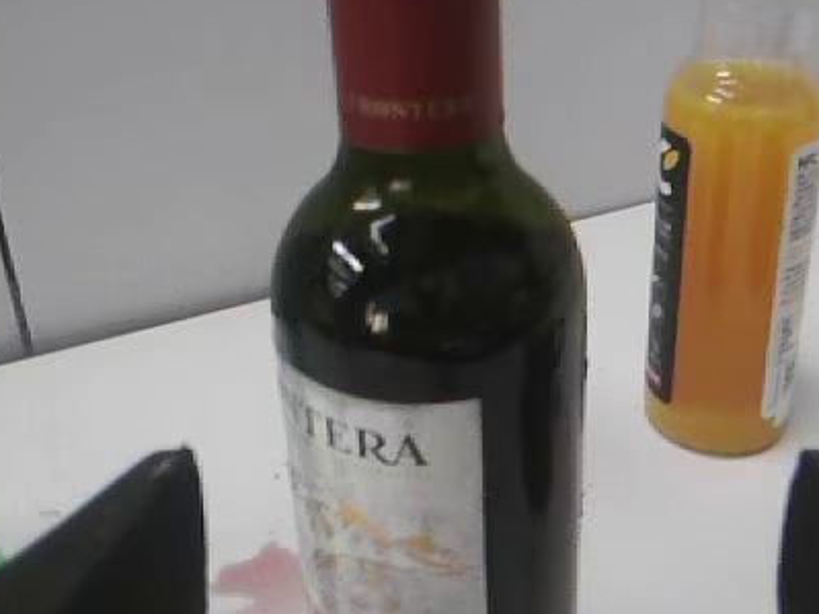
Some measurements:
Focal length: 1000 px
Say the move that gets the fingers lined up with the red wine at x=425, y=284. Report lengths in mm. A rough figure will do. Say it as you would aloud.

Eleven millimetres to the left, then three millimetres up

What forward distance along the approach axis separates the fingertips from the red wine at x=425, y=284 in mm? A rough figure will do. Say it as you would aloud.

Sixty-nine millimetres

